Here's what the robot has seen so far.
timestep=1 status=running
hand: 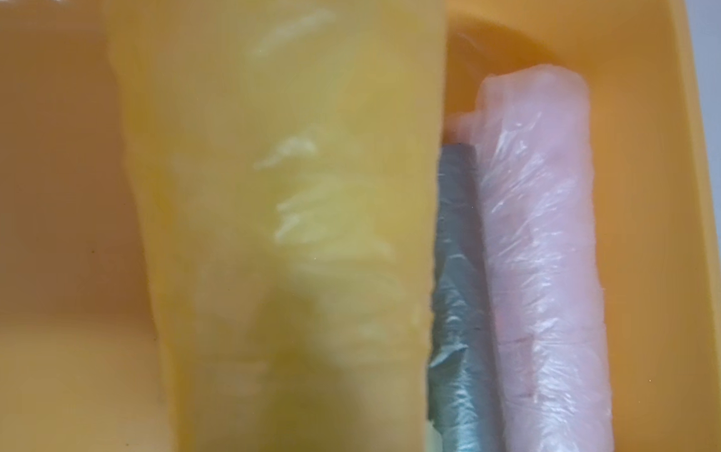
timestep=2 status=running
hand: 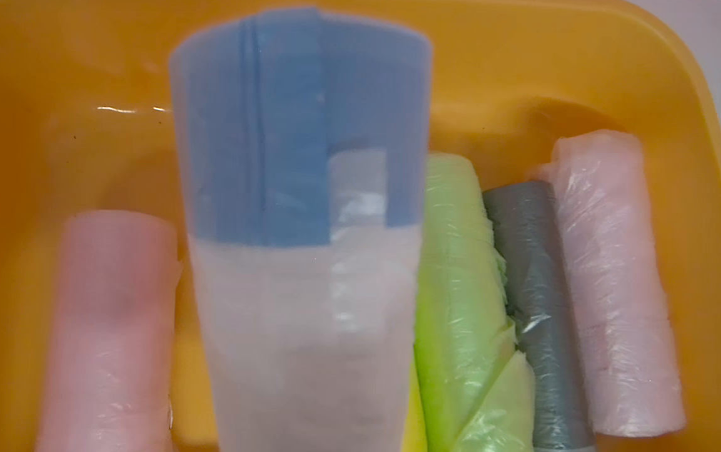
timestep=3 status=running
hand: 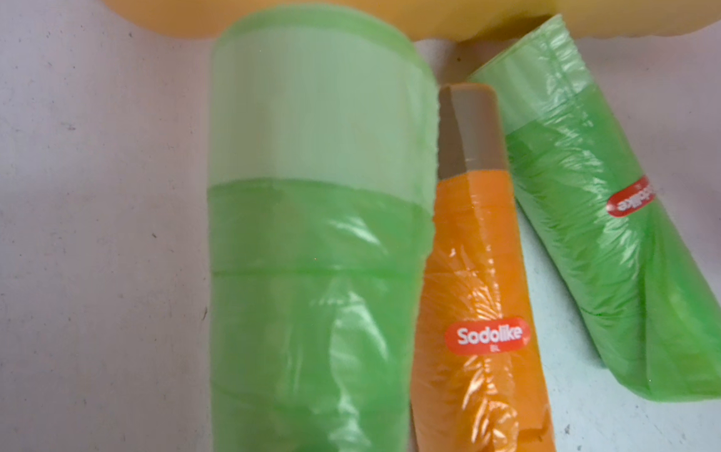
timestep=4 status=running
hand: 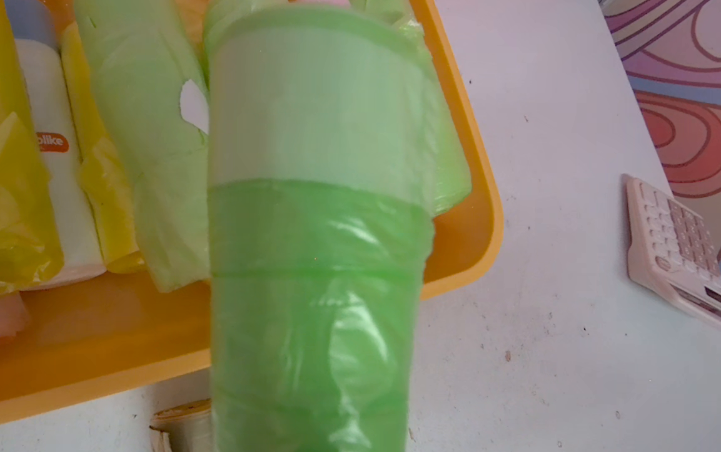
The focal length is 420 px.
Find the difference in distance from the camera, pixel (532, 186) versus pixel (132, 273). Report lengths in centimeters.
Approx. 20.1 cm.
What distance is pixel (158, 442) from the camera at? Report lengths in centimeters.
Approx. 19.9 cm.
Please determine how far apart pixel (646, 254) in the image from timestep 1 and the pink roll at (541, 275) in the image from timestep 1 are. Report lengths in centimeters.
Approx. 4.0 cm.
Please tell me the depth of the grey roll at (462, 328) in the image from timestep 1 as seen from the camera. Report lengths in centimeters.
Approx. 14.5 cm.
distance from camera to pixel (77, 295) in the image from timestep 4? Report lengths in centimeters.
Approx. 21.3 cm.
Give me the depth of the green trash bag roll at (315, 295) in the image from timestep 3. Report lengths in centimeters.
Approx. 6.4 cm.
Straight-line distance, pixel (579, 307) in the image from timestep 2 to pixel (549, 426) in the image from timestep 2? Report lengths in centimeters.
Approx. 5.9 cm.
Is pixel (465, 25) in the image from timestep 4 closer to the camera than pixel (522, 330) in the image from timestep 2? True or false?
False.
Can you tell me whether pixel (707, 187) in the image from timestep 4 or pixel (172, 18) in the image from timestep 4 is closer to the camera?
Pixel (172, 18) in the image from timestep 4.
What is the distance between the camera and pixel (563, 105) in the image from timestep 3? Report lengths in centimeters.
Approx. 17.5 cm.
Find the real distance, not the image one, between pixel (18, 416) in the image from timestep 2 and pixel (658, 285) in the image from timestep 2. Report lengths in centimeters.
Approx. 31.3 cm.
